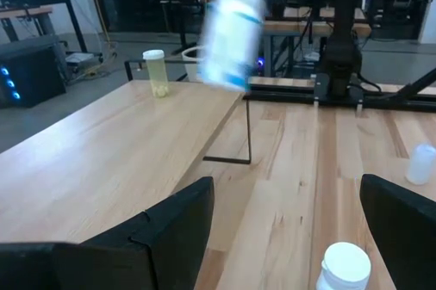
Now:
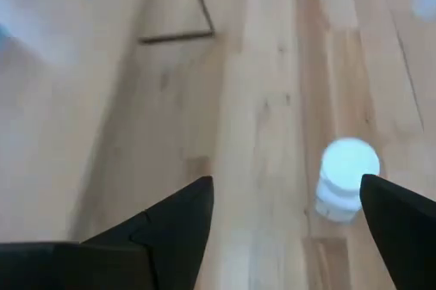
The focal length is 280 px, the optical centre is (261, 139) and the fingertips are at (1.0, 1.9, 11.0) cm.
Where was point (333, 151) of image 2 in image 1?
[334, 247]
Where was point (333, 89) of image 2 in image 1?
[340, 220]
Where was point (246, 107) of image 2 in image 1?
[265, 220]
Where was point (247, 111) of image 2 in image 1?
[266, 223]
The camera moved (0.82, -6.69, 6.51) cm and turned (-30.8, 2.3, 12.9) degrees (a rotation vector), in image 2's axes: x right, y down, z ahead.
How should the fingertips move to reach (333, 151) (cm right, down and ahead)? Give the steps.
In image 1: (334, 247)
Lens distortion: small
With the camera's turn undone = (334, 247) rotated by (30.8, -2.3, -12.9) degrees = (324, 75)
Parallax in y = 75 − 151 = -76 px
Pixels from centre = 75 − 139 = -64 px
Depth = (focal length × move down − pixels from centre × move ahead) ÷ parallax = (280 × (-6.69) − (-64) × 6.51) ÷ (-76) = (-1873.2 − (-416.64)) ÷ (-76) = -1456.56 ÷ (-76) = 19.2 cm
Right of the camera = (x − centre x) × depth ÷ focal length = (333 − 261) × 19.2 ÷ 280 = 4.9 cm
Down from the camera = (y − centre y) × depth ÷ focal length = (151 − 139) × 19.2 ÷ 280 = 0.8 cm
From the fingertips = (right, down, depth) − fingertips = (4.9, 0.8, 19.2) − (1.0, 1.9, 11.0) = (3.9, -1.1, 8.2) cm
Is that point where the fingertips would close? no
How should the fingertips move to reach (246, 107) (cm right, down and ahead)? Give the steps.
In image 1: (265, 220)
Lens distortion: small
With the camera's turn undone = (265, 220) rotated by (30.8, -2.3, -12.9) degrees = (254, 65)
Parallax in y = 65 − 107 = -42 px
Pixels from centre = 65 − 139 = -74 px
Depth = (focal length × move down − pixels from centre × move ahead) ÷ parallax = (280 × (-6.69) − (-74) × 6.51) ÷ (-42) = (-1873.2 − (-481.74)) ÷ (-42) = -1391.46 ÷ (-42) = 33.1 cm
Right of the camera = (x − centre x) × depth ÷ focal length = (246 − 261) × 33.1 ÷ 280 = -1.8 cm
Down from the camera = (y − centre y) × depth ÷ focal length = (107 − 139) × 33.1 ÷ 280 = -3.8 cm
From the fingertips = (right, down, depth) − fingertips = (-1.8, -3.8, 33.1) − (1.0, 1.9, 11.0) = (-2.8, -5.7, 22.1) cm
Is that point where the fingertips would close? no
